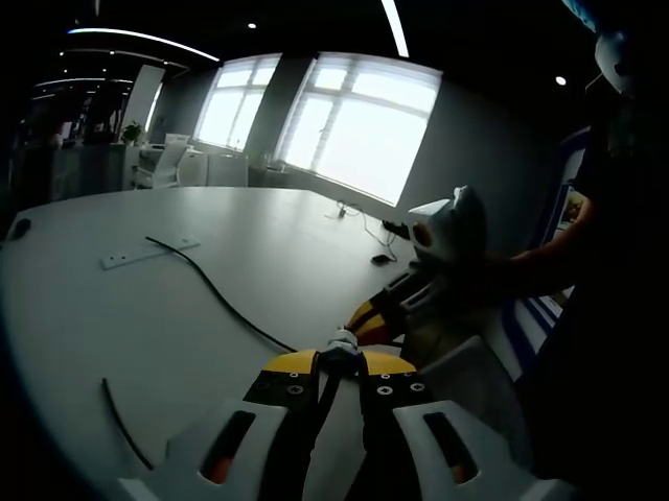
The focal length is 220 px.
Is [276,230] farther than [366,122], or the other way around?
[366,122]

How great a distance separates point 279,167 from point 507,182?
9.015 feet

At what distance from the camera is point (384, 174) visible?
2351 mm

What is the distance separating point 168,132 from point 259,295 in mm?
6151

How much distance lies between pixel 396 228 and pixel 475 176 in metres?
1.118

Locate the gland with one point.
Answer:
(342, 346)

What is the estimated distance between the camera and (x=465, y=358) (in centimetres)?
27.8

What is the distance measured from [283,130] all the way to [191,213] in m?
2.544

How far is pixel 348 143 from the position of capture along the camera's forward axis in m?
2.443

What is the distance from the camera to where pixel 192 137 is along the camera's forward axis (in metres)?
3.417

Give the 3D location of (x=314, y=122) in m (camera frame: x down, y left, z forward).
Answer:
(-1.729, 0.325, 2.560)

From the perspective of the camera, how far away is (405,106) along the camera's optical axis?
2077 mm

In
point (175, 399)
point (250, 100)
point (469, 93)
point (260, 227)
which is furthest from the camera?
point (250, 100)

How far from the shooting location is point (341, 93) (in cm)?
233.8

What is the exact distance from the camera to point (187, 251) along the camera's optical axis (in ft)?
1.577

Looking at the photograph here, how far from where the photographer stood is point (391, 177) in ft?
7.636

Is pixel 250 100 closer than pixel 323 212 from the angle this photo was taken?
No

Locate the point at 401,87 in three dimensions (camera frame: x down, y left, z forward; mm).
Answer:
(-1990, -759, 2025)
